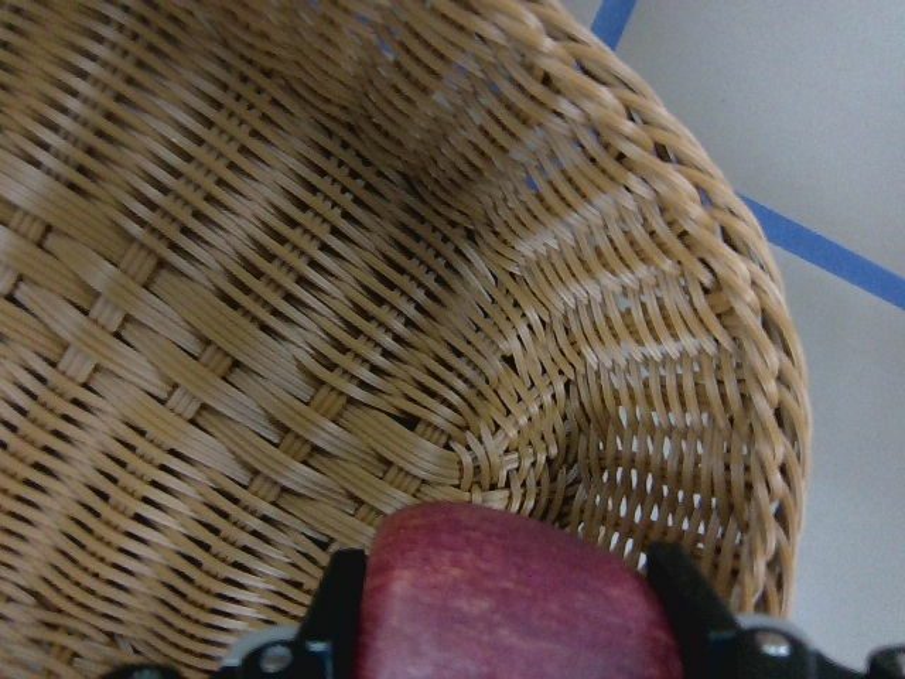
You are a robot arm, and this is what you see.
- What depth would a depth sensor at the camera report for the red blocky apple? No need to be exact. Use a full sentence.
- The depth of the red blocky apple is 13 cm.
